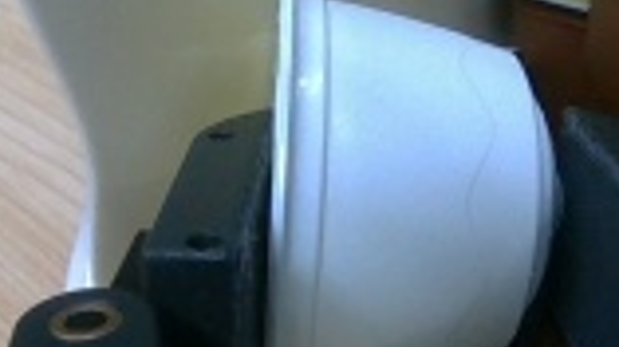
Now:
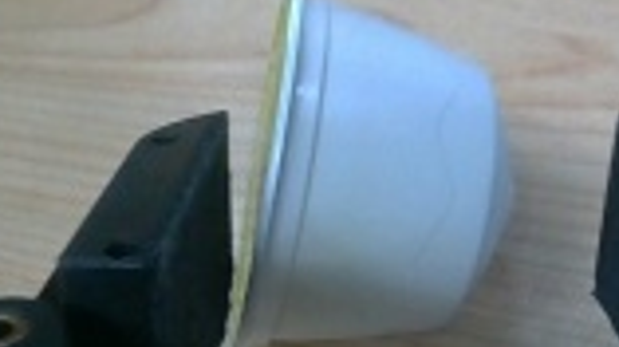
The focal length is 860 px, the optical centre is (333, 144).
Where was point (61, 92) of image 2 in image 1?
out of view
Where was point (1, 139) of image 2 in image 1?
out of view
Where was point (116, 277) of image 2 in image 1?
on the gripper
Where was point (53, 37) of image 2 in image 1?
out of view
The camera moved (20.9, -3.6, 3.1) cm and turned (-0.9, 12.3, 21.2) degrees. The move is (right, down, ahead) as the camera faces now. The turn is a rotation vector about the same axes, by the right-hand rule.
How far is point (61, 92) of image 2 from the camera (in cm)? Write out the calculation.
Match in image 1: out of view, so can't triangulate
Estimated depth ≈ 16.3 cm
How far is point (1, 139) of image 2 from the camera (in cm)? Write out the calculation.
Match in image 1: out of view, so can't triangulate
Estimated depth ≈ 15.9 cm
